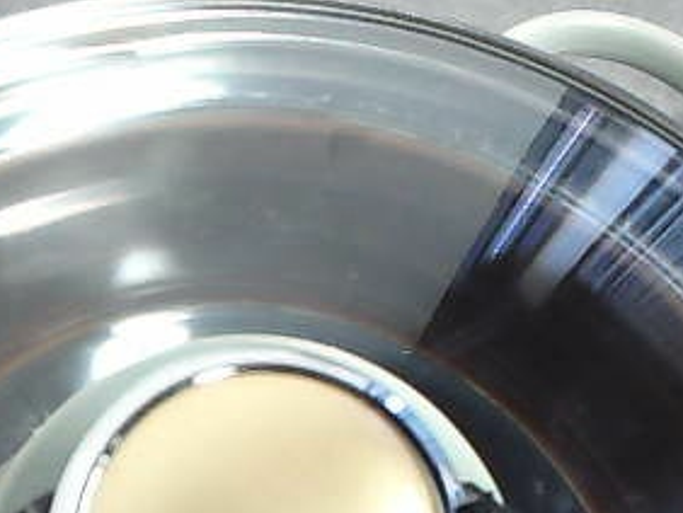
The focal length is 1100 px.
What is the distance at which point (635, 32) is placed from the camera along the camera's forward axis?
9.79 inches

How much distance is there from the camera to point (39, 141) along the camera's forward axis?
20.8 cm

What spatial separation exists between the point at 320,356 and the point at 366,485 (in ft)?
0.05

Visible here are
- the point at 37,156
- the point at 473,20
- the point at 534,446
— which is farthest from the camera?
the point at 473,20

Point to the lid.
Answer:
(194, 330)

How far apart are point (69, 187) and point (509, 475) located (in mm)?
108

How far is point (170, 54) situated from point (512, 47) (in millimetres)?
66

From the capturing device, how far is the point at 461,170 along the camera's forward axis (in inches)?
8.62

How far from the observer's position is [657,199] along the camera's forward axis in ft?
0.69

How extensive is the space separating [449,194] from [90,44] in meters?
0.08

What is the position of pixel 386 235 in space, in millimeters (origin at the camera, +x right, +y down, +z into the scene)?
(9, -4, 225)

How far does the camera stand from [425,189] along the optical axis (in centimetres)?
22.1

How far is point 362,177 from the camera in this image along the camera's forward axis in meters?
0.22

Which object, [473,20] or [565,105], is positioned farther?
[473,20]

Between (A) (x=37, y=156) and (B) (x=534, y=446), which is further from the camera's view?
(B) (x=534, y=446)

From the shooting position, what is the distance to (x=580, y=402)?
224 millimetres

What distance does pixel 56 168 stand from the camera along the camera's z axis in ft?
0.69

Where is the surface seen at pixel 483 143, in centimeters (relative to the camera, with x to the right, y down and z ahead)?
(2.7, -2.2, 21.8)
